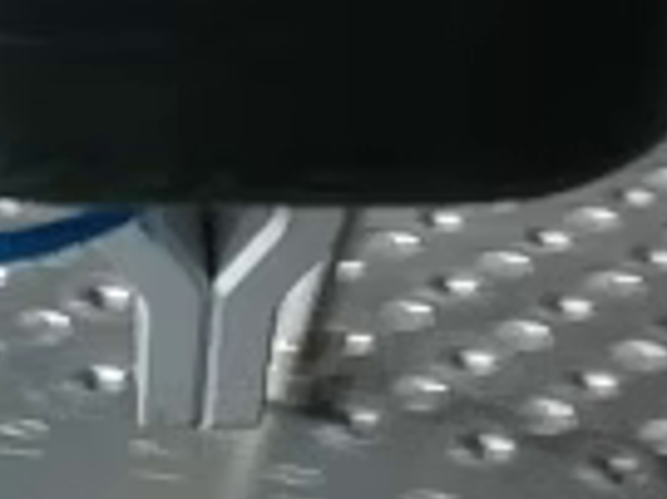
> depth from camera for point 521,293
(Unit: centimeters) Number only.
27.0
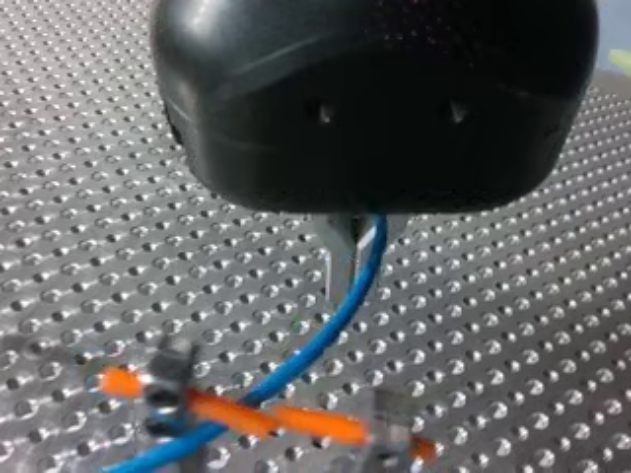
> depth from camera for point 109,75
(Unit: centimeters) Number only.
46.2
